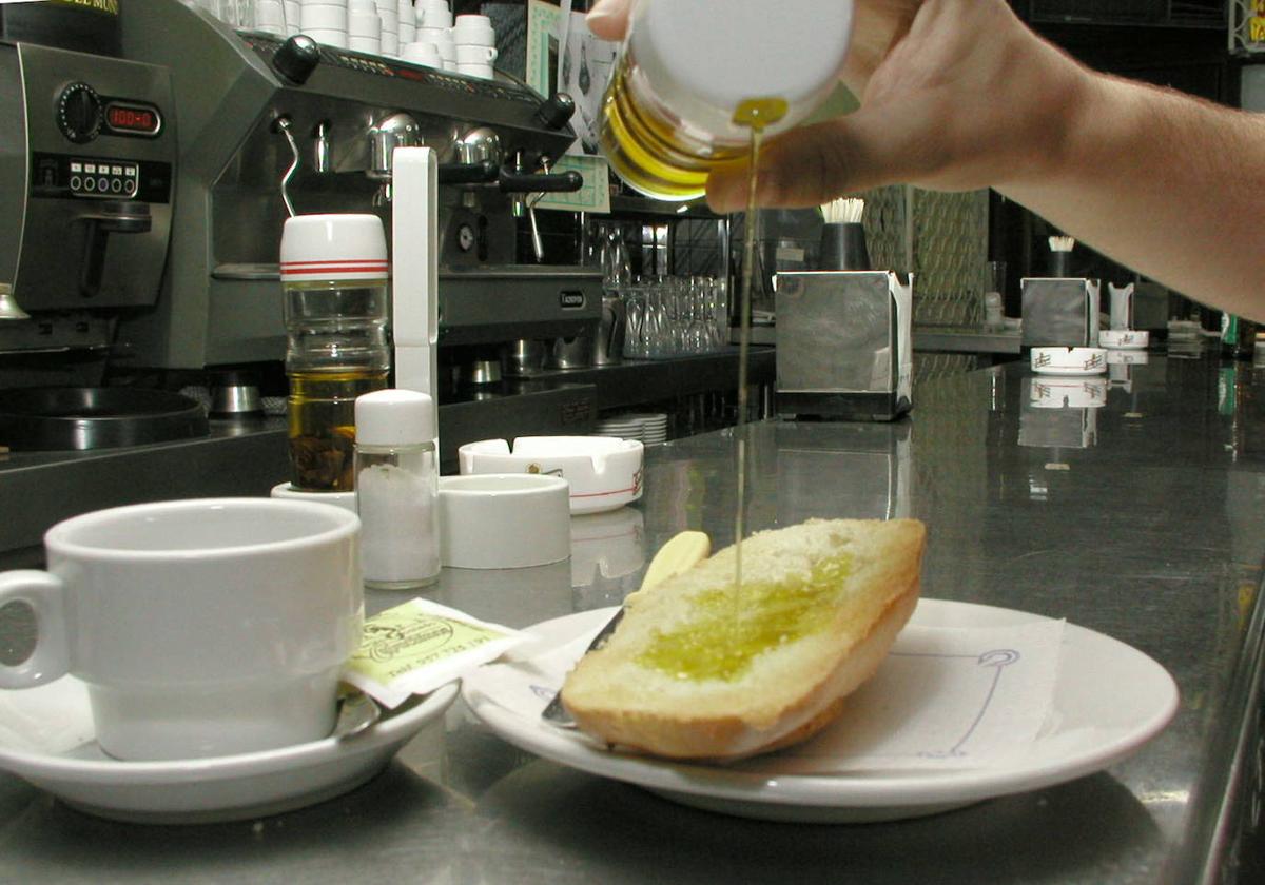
### How much distance separates the camera from the bread slice? (Unit: centimeters)
It's about 57 cm away.

### Depth estimate for the white plate at [887, 797], please. (Unit: centimeters)
50 cm, roughly.

### How far into the scene is the bottle with white cap at [331, 337], counting from the camera? (Unit: centimeters)
84 cm or so.

### The salt shaker: more than 200 cm from the lens or not? Write 1 for yes and 0 for no.
0

### Distance of the surface at [603, 477] from the lens? (Unit: centimeters)
Roughly 96 cm.

### Please report the distance between the lens and the surface at [1032, 146]. (Unit: centimeters)
Approximately 81 cm.

